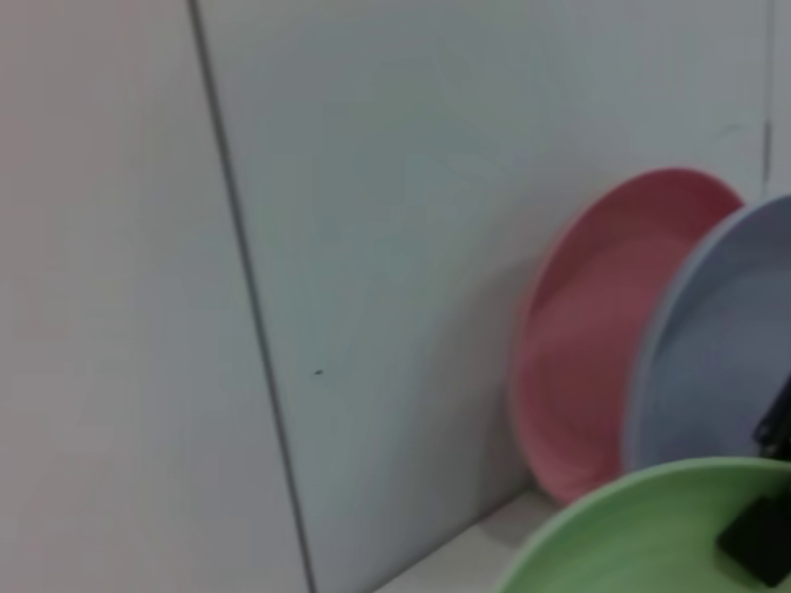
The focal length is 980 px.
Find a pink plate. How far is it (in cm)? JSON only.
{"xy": [613, 334], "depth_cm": 55.4}
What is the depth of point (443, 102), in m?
0.489
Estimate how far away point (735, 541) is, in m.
0.326
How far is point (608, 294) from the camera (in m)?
0.552
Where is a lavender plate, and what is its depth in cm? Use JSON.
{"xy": [751, 334], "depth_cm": 52.1}
